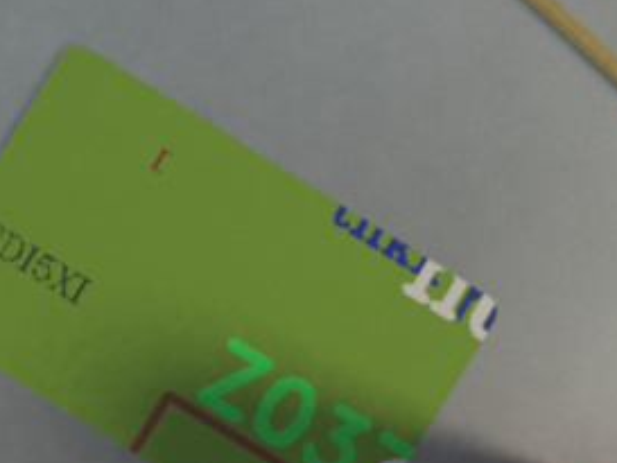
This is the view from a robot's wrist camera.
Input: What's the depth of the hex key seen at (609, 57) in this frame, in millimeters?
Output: 184 mm.
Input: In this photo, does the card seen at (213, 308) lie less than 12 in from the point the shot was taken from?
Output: Yes.
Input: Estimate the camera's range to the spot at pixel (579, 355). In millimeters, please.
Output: 191 mm.
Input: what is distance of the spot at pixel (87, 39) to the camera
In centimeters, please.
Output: 18.9 cm.
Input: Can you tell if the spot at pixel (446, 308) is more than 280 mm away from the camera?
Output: No.
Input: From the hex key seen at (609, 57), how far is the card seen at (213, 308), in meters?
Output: 0.079 m.
